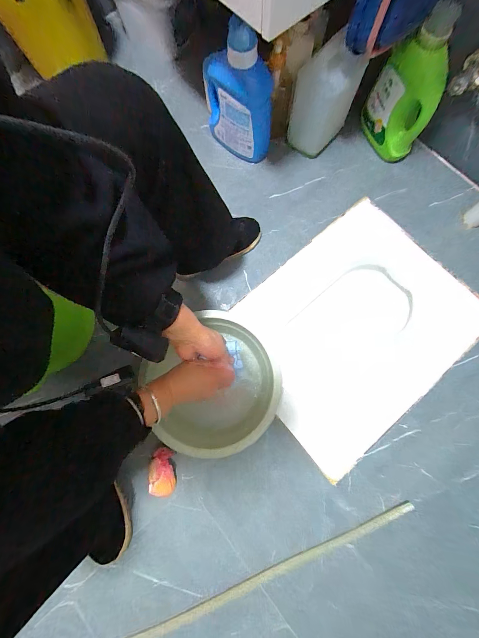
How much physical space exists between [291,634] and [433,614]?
0.27 meters

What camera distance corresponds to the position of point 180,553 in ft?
1.79

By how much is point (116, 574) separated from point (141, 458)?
21.5cm

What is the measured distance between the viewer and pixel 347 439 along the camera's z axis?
0.60m

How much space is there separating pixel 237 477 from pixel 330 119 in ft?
2.90

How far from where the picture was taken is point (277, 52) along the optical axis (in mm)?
526

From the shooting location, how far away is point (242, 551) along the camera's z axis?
543mm

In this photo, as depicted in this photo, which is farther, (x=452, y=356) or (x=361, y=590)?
(x=452, y=356)

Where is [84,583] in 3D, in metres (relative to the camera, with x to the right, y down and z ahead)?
(-0.308, 0.524, 0.532)

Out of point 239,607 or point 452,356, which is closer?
point 239,607

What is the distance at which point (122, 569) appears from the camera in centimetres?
53.8

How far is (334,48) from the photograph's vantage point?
514mm

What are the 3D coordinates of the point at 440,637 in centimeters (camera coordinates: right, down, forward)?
(36.9, 58.6, 49.8)

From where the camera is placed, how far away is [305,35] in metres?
0.56

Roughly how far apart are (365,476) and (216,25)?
41.94 inches

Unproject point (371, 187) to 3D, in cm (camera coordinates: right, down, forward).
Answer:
(36.2, -36.4, 72.2)

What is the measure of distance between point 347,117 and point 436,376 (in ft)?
2.28

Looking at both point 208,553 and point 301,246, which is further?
point 301,246

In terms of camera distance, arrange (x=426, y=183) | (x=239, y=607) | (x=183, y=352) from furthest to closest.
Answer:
1. (x=426, y=183)
2. (x=239, y=607)
3. (x=183, y=352)

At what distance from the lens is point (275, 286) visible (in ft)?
2.24

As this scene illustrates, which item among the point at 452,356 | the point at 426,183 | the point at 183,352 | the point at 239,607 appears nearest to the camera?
the point at 183,352

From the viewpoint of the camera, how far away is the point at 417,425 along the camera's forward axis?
1.941 ft

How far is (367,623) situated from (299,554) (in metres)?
0.17
